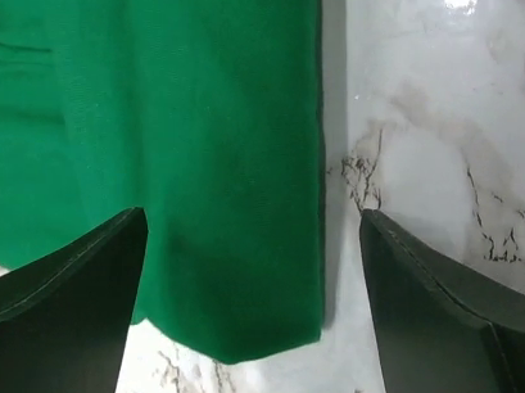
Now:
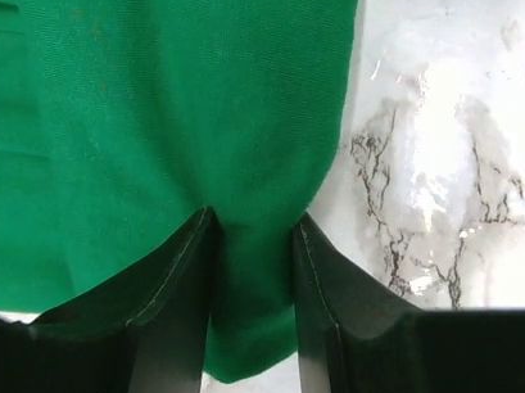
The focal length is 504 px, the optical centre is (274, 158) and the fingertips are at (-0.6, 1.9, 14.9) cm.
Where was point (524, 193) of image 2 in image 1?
out of view
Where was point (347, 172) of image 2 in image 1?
[340, 194]
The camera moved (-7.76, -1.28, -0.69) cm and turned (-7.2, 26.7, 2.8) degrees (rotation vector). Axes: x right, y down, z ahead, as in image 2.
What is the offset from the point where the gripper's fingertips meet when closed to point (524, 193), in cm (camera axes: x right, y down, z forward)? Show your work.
Match in image 1: out of view, so can't triangulate
Depth ≈ 16.0 cm
Right of the camera = (x - centre x) × depth / focal length = (524 - 274) × 16.0 / 504 = 7.9 cm
Down from the camera = (y - centre y) × depth / focal length = (193 - 158) × 16.0 / 504 = 1.1 cm
From the fingertips = (right, down, depth) - fingertips = (7.9, 1.1, 16.0) - (-0.6, 1.9, 14.9) = (8.5, -0.8, 1.1) cm
Between the fingers? no
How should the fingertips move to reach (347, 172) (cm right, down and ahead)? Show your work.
Match in image 1: (340, 194)
Lens distortion: small
Without the rotation = (340, 194) rotated by (7.2, -26.7, -2.8) degrees = (98, 132)
Disparity in x = 98 - 347 = -249 px
Pixels from centre = 98 - 274 = -176 px
Depth = (focal length × move right - pixels from centre × move ahead) / disparity = (504 × (-7.76) - (-176) × (-0.69)) / (-249) = (-3911.04 - 121.44) / (-249) = -4032.48 / (-249) = 16.2 cm
Right of the camera = (x - centre x) × depth / focal length = (347 - 274) × 16.2 / 504 = 2.3 cm
Down from the camera = (y - centre y) × depth / focal length = (172 - 158) × 16.2 / 504 = 0.4 cm
From the fingertips = (right, down, depth) - fingertips = (2.3, 0.4, 16.2) - (-0.6, 1.9, 14.9) = (2.9, -1.5, 1.3) cm
Between the fingers? no
